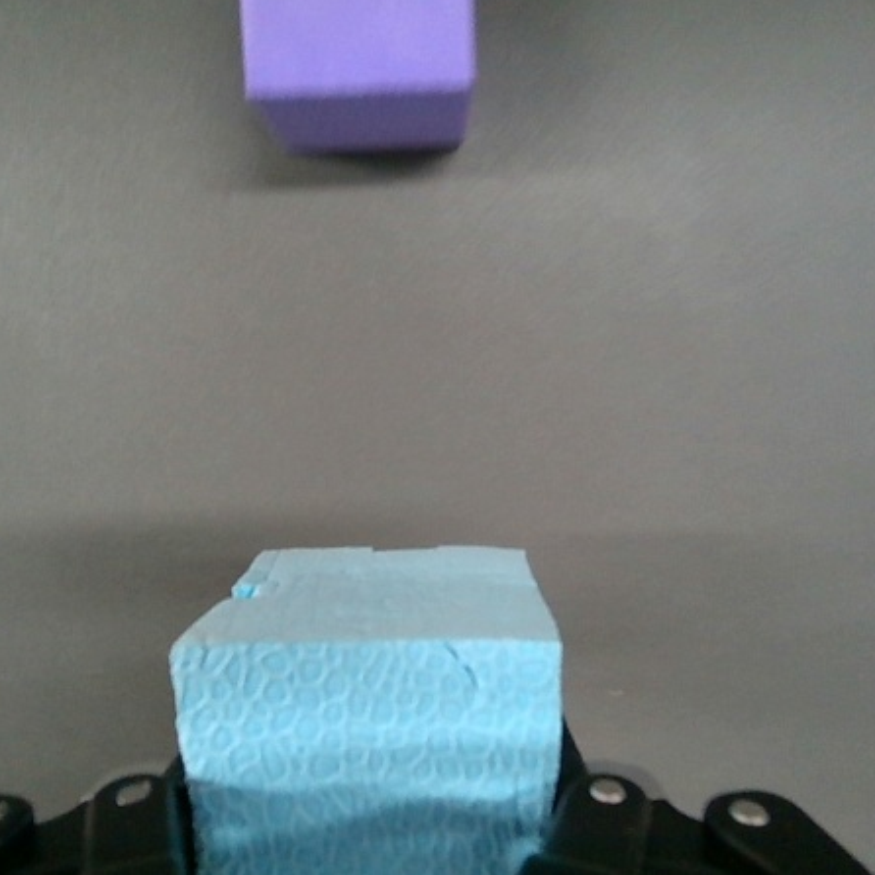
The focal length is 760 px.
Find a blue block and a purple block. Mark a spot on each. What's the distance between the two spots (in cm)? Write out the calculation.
Blue block: at (365, 726), depth ≈ 11.0 cm
Purple block: at (358, 63), depth ≈ 19.9 cm
Offset in the image plane ≈ 14.4 cm
Depth offset = 19.9 - 11.0 = 8.9 cm
Distance = √(offset in the image plane² + depth offset²) = √(14.4² + 8.9²) = 16.9 cm
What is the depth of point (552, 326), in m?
0.269
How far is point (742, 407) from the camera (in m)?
0.273
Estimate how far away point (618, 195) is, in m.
0.263
